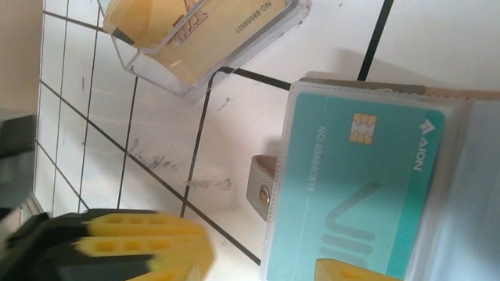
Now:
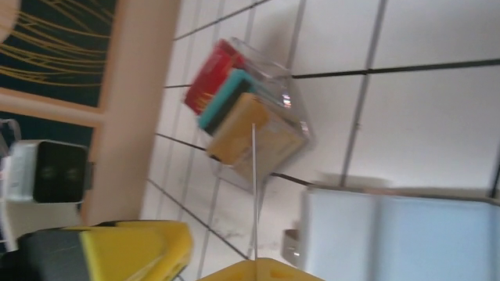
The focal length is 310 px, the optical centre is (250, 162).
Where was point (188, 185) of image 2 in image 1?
[93, 89]
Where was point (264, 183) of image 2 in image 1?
[211, 85]
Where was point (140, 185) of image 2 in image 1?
[32, 90]
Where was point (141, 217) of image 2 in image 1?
[38, 133]
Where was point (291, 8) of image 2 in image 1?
out of view
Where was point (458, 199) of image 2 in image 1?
out of view
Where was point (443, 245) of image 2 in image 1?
out of view
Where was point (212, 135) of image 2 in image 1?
out of view
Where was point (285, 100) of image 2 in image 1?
out of view
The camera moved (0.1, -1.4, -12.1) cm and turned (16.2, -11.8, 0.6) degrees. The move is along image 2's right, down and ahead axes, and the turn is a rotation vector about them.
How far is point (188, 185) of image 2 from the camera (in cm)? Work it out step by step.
Match in image 1: (93, 89)
Lens distortion: small
With the camera's turn undone = (93, 89) rotated by (-16.2, 11.8, -0.6) degrees = (169, 181)
Disparity in x = 169 - 188 = -19 px
Pixels from centre = 169 - 250 = -81 px
Depth = (focal length * move right - pixels from centre * move ahead) / disparity = (310 * 0.1 - (-81) * (-12.1)) / (-19) = (31 - 980.1) / (-19) = -949.1 / (-19) = 50.0 cm
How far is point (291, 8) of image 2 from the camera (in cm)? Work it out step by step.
Match in image 1: out of view, so can't triangulate
Depth ~ 33.2 cm
